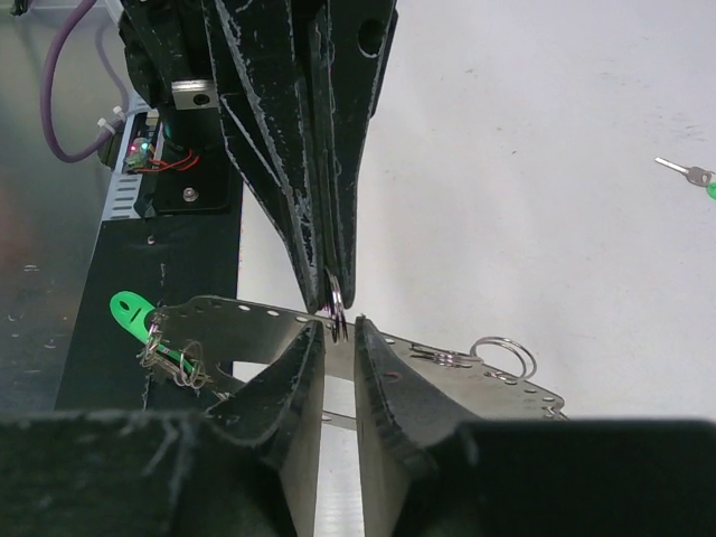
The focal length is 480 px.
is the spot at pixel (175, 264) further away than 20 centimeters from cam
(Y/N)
Y
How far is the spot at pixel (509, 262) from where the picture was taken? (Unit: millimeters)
Approximately 421 millimeters
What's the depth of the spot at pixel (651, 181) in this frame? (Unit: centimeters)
Approximately 47.7 centimeters
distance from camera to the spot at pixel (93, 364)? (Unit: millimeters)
Approximately 357 millimeters
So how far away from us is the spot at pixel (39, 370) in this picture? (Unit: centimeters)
Approximately 35.3 centimeters
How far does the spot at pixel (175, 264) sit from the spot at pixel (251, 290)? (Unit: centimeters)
Approximately 7.2 centimeters
